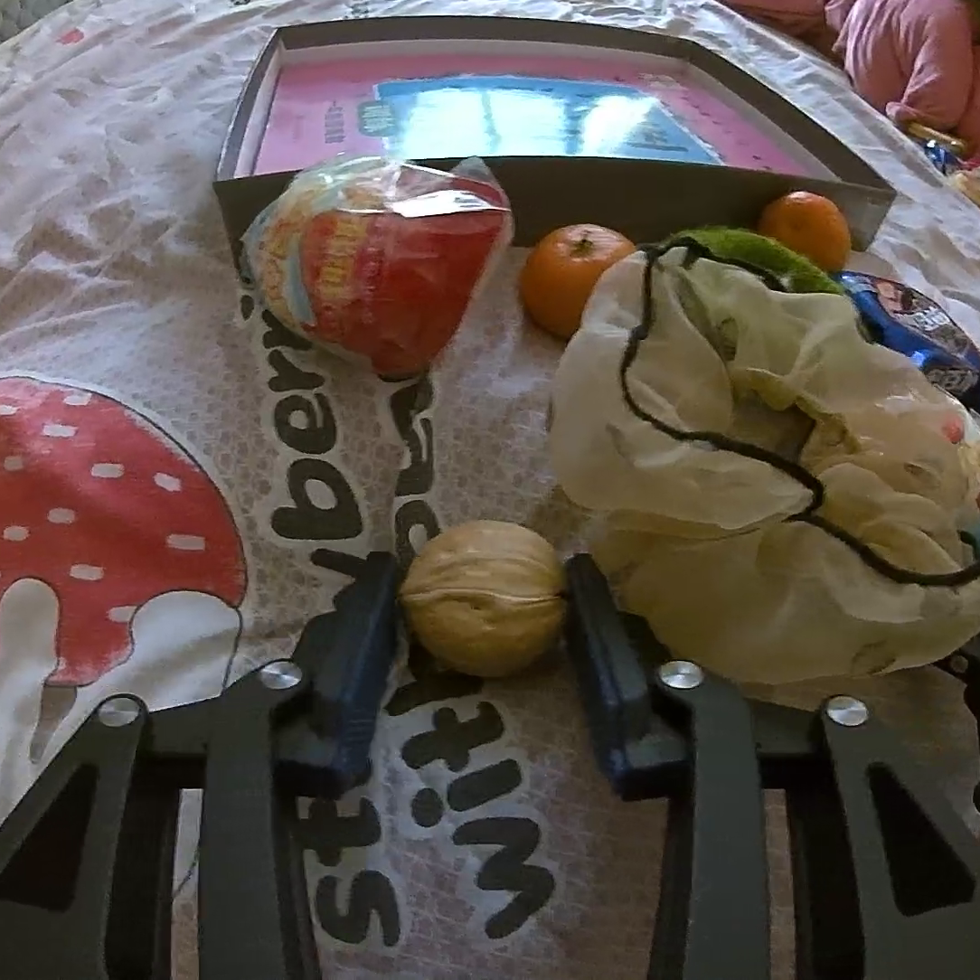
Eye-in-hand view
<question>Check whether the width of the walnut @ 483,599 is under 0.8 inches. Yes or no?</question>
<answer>no</answer>
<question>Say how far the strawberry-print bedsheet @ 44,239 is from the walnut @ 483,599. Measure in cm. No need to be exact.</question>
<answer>23 centimeters</answer>
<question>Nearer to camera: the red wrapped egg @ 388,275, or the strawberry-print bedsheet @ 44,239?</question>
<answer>the red wrapped egg</answer>
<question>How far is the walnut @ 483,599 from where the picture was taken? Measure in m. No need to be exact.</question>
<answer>0.10 meters</answer>
